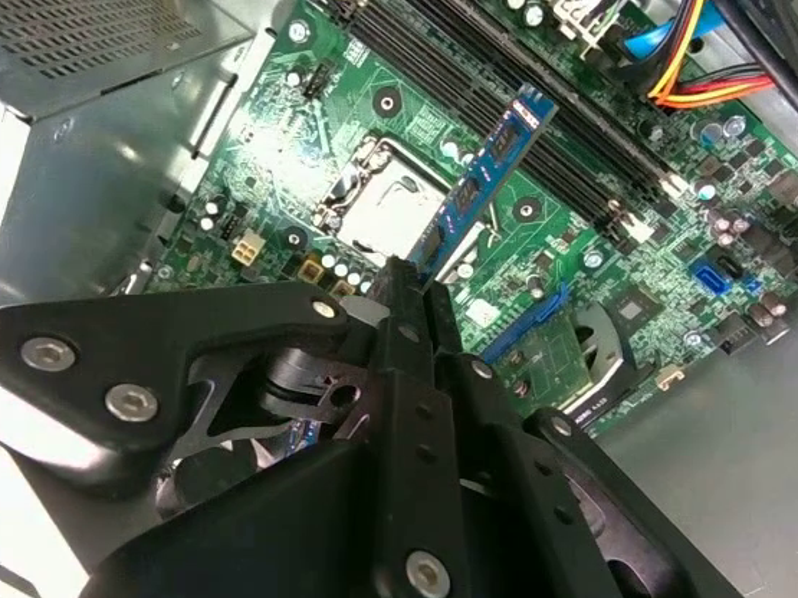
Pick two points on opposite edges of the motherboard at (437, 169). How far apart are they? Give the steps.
Real size ≈ 25.5 cm
Opposite edges: (240, 104), (796, 289)
Size in pixels = √((796 − 240)² + (289 − 104)²) = 586 px
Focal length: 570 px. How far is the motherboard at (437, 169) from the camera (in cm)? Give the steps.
Depth = focal length × real size / size in pixels = 570 × 25.5 / 586 = 24.8 cm
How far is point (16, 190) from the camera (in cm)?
11.6
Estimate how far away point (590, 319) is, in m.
0.235
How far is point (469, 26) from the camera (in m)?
0.206
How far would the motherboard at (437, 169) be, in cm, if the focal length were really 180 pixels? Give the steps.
Depth = focal length × real size / size in pixels = 180 × 25.5 / 586 = 7.8 cm
